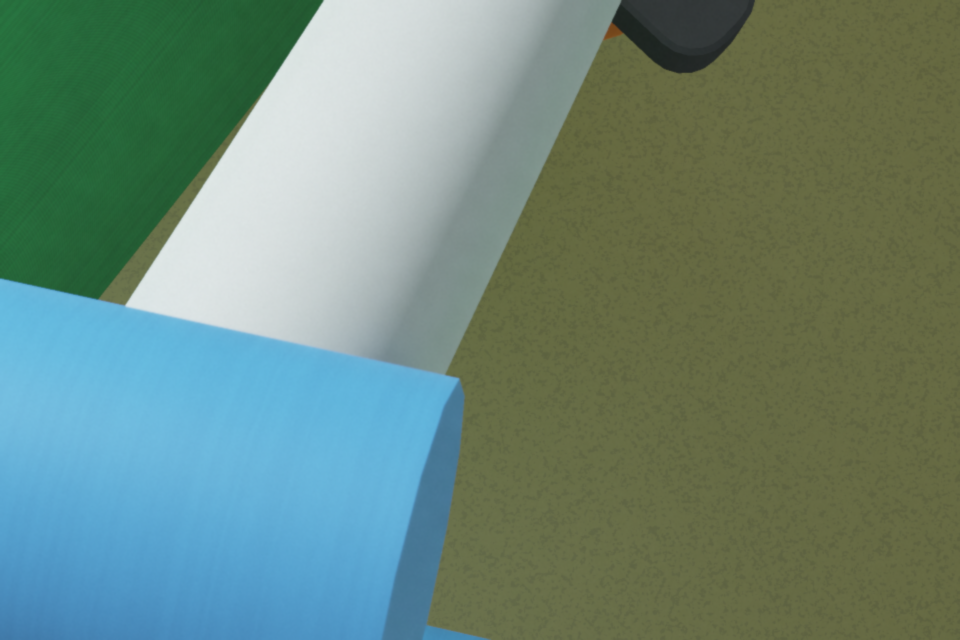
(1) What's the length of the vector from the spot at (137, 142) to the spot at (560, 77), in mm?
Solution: Best guess: 411 millimeters.
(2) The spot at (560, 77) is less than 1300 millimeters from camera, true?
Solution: yep
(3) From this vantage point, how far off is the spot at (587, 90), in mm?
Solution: Maybe 993 millimeters.
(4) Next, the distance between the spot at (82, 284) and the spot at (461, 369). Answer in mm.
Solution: 136 millimeters
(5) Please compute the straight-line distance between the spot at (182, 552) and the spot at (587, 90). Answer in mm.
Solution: Around 625 millimeters.
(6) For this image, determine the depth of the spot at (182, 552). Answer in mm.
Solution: The camera is 385 millimeters from the spot at (182, 552).
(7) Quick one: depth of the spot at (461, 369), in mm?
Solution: Looks like 945 millimeters.
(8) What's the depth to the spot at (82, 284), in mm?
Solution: The spot at (82, 284) sits about 935 millimeters away.
